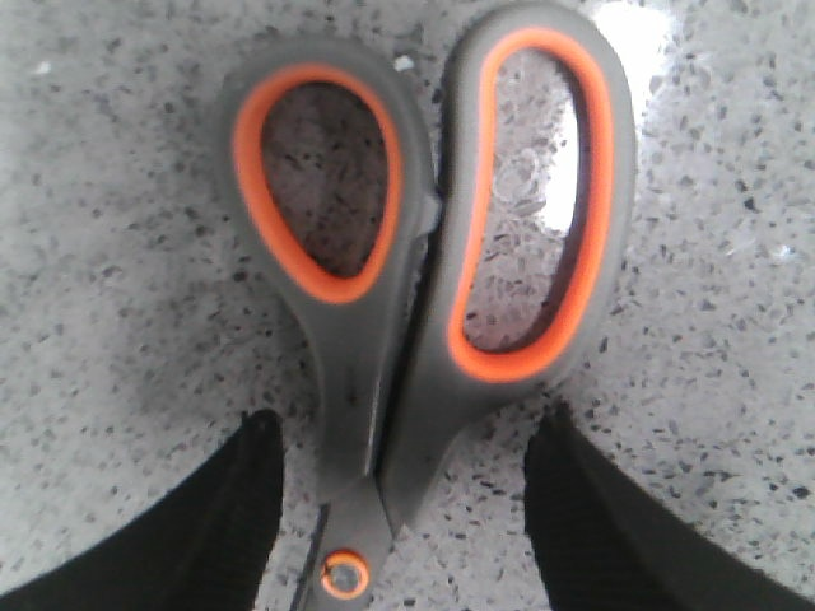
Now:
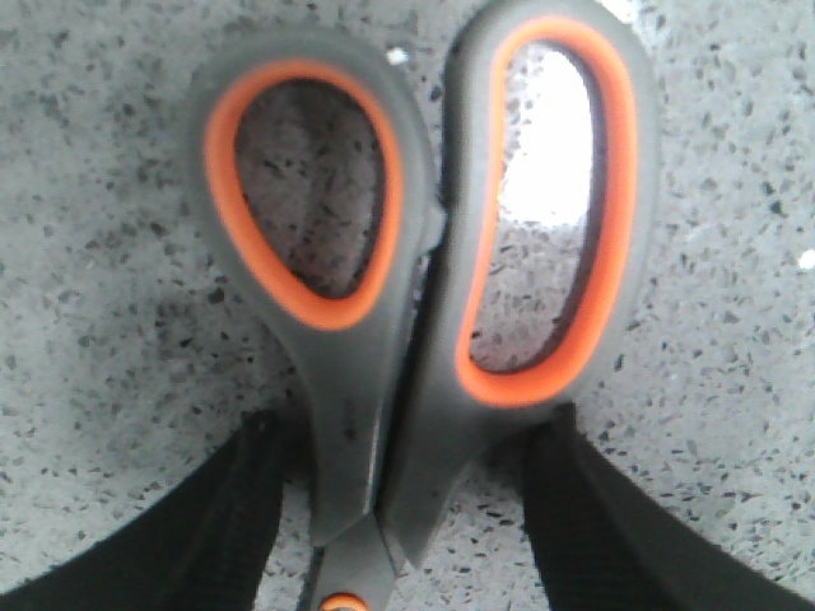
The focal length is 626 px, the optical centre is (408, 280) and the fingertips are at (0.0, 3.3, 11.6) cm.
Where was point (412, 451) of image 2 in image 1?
[408, 420]
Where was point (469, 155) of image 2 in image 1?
[462, 150]
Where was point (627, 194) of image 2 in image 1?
[605, 188]
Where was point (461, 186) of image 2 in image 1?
[455, 177]
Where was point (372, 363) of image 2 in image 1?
[372, 335]
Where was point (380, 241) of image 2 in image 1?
[382, 225]
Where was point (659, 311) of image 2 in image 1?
[640, 297]
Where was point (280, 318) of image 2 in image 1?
[293, 293]
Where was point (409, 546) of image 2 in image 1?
[406, 509]
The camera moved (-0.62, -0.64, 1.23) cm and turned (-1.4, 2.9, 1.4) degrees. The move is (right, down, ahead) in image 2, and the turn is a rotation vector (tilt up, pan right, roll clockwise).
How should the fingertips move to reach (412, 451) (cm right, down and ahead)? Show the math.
Match in image 1: (408, 420)
Lens distortion: small
Without the rotation = (408, 420) rotated by (1.4, -2.9, -1.4) degrees = (380, 405)
Shift in y = 405 - 451 = -46 px
Pixels from centre = 405 - 280 = 125 px
Depth = (focal length · move down - pixels from centre · move ahead) / shift = (626 · (-0.64) - 125 · 1.23) / (-46) = (-400.64 - 153.75) / (-46) = -554.39 / (-46) = 12.1 cm
Right of the camera = (x - centre x) · depth / focal length = (412 - 408) · 12.1 / 626 = 0.1 cm
Down from the camera = (y - centre y) · depth / focal length = (451 - 280) · 12.1 / 626 = 3.3 cm
From the fingertips = (right, down, depth) - fingertips = (0.1, 3.3, 12.1) - (0.0, 3.3, 11.6) = (0.1, 0.0, 0.5) cm
Is that point where the fingertips would close? yes
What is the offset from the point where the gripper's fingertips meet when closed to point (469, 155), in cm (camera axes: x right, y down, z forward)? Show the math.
Match in image 1: (462, 150)
Lens distortion: small
Without the rotation = (462, 150) rotated by (1.4, -2.9, -1.4) degrees = (427, 133)
Shift in x = 427 - 469 = -42 px
Pixels from centre = 427 - 408 = 19 px
Depth = (focal length · move right - pixels from centre · move ahead) / shift = (626 · (-0.62) - 19 · 1.23) / (-42) = (-388.12 - 23.37) / (-42) = -411.49 / (-42) = 9.8 cm
Right of the camera = (x - centre x) · depth / focal length = (469 - 408) · 9.8 / 626 = 1.0 cm
Down from the camera = (y - centre y) · depth / focal length = (155 - 280) · 9.8 / 626 = -2.0 cm
From the fingertips = (right, down, depth) - fingertips = (1.0, -2.0, 9.8) - (0.0, 3.3, 11.6) = (1.0, -5.3, -1.8) cm
Is that point where the fingertips would close? no
